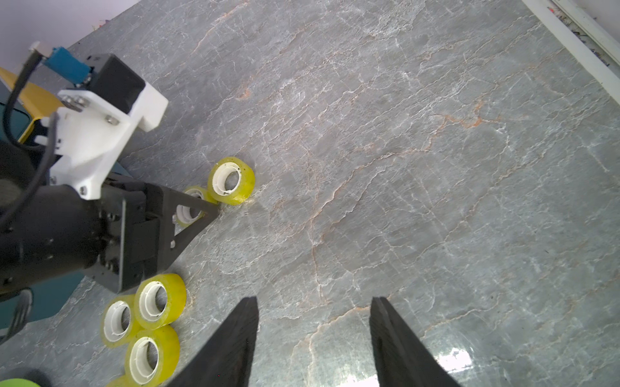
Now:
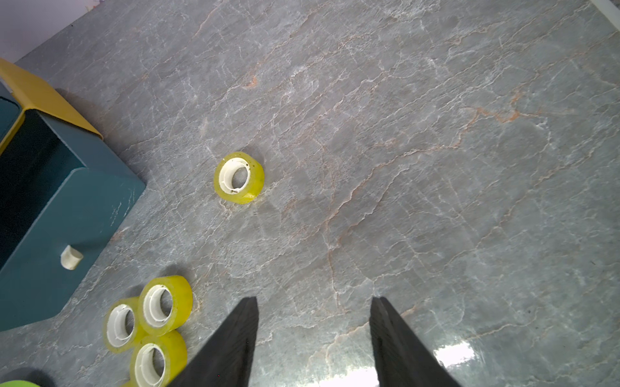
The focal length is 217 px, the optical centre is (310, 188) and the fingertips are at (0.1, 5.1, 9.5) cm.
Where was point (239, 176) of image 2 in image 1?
[231, 179]
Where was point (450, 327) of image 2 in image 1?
[422, 314]
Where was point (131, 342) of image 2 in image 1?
[127, 337]
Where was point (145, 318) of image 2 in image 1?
[140, 313]
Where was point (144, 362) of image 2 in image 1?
[138, 356]
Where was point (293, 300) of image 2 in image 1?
[279, 293]
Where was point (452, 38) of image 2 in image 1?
[423, 54]
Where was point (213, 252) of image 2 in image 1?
[206, 250]
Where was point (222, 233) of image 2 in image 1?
[215, 232]
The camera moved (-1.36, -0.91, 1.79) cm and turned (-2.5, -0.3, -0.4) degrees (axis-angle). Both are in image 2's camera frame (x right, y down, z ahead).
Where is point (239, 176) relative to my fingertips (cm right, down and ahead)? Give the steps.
Match in image 1: (231, 179)
Lens distortion: small
Without the rotation = (231, 179) rotated by (2.5, 0.3, 0.4) degrees = (232, 169)
Shift in x = 232 - 239 = -7 px, too small to triangulate
Depth by eye: about 23.7 cm
Right of the camera = (x - centre x) * depth / focal length = (239 - 310) * 23.7 / 217 = -7.8 cm
Down from the camera = (y - centre y) * depth / focal length = (176 - 188) * 23.7 / 217 = -1.3 cm
From the fingertips = (right, down, depth) - fingertips = (-7.8, -1.3, 23.7) - (0.1, 5.1, 9.5) = (-7.9, -6.4, 14.2) cm
Between the fingers? no
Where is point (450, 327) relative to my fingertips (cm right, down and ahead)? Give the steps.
Match in image 1: (422, 314)
Lens distortion: small
Without the rotation = (422, 314) rotated by (2.5, 0.3, 0.4) degrees = (420, 303)
Shift in x = 420 - 450 = -30 px
Pixels from centre = 420 - 310 = 110 px
Depth = (focal length * move right - pixels from centre * move ahead) / shift = (217 * (-1.36) - 110 * 1.79) / (-30) = (-295.12 - 196.9) / (-30) = -492.02 / (-30) = 16.4 cm
Right of the camera: about 10.6 cm
Down from the camera: about 9.8 cm
From the fingertips = (right, down, depth) - fingertips = (10.6, 9.8, 16.4) - (0.1, 5.1, 9.5) = (10.5, 4.7, 6.9) cm
Between the fingers? no
